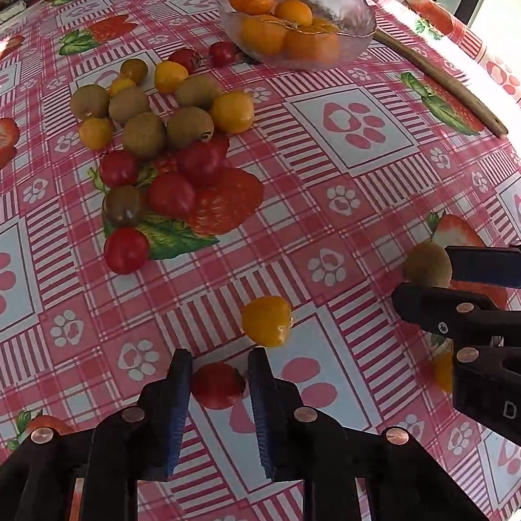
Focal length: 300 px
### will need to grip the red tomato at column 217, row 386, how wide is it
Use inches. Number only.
0.8

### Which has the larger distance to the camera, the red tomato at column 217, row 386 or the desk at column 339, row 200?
desk

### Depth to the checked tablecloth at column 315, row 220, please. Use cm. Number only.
14.4

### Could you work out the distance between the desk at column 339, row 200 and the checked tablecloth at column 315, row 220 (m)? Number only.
0.020

